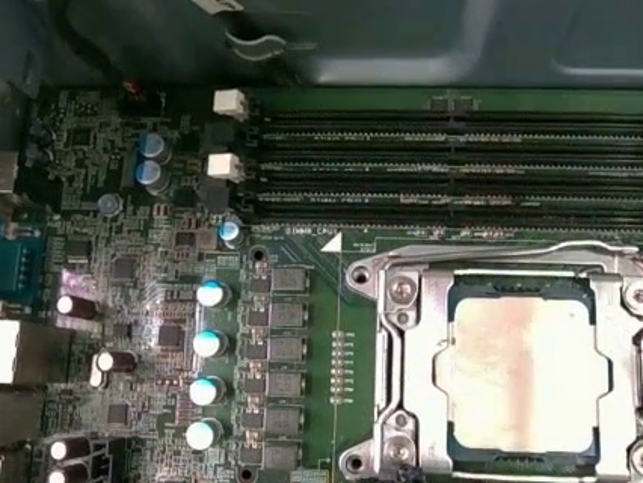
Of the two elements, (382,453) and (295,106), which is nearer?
(382,453)

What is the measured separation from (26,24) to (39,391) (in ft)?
0.35

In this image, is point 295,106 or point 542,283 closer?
point 542,283

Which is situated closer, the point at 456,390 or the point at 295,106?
the point at 456,390

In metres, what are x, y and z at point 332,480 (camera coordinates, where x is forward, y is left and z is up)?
(0.173, -0.003, -0.071)

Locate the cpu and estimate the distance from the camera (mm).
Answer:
(523, 373), 167 mm

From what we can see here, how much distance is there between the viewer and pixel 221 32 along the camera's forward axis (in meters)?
0.18

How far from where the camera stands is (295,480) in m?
0.17

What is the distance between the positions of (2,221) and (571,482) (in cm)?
19.0

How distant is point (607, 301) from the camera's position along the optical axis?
0.17m

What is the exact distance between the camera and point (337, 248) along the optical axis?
18.9 centimetres

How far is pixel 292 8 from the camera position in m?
0.17

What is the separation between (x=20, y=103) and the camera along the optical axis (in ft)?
0.68

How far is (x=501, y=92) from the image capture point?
0.19m

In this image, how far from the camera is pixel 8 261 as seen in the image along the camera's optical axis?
0.19 metres

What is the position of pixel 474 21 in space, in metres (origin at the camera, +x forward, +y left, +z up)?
(0.167, -0.043, 0.061)

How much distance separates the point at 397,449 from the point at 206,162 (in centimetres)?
10.8

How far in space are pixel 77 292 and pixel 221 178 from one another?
60mm
